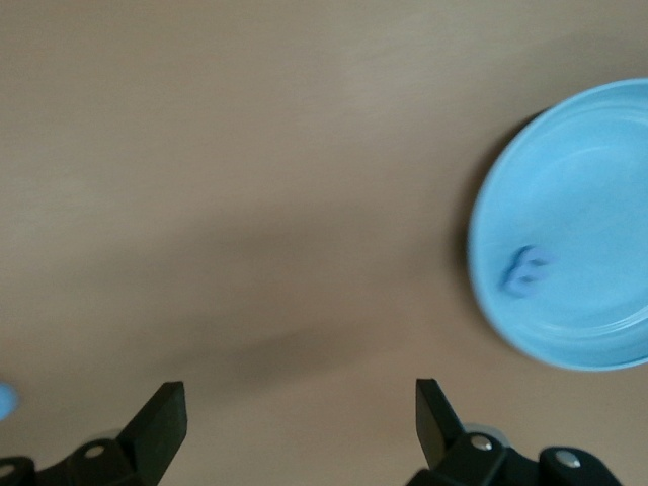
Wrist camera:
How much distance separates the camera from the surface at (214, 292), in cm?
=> 29 cm
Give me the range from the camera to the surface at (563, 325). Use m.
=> 0.28 m
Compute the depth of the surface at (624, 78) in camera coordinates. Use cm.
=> 26 cm
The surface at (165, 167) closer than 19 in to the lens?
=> yes
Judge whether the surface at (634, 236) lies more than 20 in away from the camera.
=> no
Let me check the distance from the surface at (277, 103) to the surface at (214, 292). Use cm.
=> 14 cm
